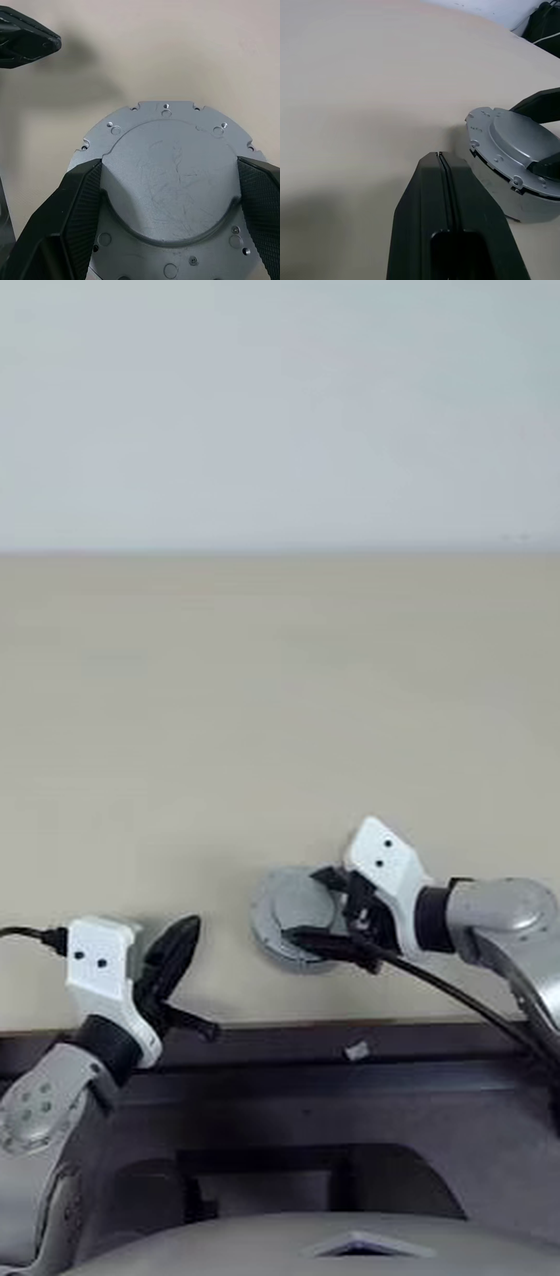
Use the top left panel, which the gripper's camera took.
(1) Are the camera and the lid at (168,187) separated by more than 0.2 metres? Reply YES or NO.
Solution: NO.
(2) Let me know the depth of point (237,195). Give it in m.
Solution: 0.089 metres.
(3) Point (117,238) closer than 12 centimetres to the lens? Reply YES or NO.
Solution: YES.
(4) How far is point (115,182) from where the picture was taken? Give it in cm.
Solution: 9.3 centimetres.
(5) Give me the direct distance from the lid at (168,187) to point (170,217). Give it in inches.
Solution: 0.5 inches.
